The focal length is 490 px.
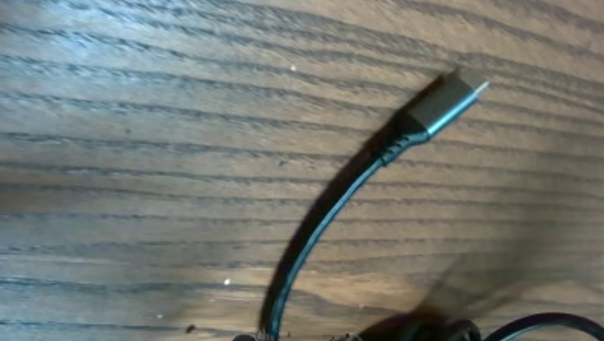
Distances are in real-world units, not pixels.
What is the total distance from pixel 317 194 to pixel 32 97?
0.07 m

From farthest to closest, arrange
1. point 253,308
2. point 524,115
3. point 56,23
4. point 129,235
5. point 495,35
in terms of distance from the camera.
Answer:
point 524,115 → point 495,35 → point 253,308 → point 129,235 → point 56,23

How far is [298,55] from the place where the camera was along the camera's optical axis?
123 mm

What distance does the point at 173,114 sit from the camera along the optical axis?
0.11 meters

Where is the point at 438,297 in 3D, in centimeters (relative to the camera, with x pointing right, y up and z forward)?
(5.3, -4.9, 18.9)

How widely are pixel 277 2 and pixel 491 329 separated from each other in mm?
179

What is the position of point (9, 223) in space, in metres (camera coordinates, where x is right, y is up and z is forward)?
(-0.059, -0.011, 0.098)

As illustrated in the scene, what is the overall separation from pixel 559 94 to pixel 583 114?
24mm

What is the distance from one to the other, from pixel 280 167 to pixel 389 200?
44mm

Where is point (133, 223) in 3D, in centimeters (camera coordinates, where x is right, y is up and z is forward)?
(-3.8, -1.2, 11.2)

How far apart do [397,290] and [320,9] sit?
10.1 centimetres

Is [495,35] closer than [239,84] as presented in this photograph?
No

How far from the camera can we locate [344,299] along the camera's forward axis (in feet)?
0.52

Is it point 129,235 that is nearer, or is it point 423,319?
point 129,235

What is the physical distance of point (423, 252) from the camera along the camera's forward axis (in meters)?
0.17

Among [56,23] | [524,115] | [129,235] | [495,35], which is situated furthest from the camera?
[524,115]

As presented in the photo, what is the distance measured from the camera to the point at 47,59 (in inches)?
3.66

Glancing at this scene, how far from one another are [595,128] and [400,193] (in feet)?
0.38

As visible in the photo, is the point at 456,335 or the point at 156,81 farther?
the point at 456,335

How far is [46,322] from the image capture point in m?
0.11

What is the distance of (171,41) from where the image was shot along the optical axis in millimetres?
105

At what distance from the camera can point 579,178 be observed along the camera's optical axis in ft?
0.73

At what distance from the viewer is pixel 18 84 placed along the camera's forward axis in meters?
0.09
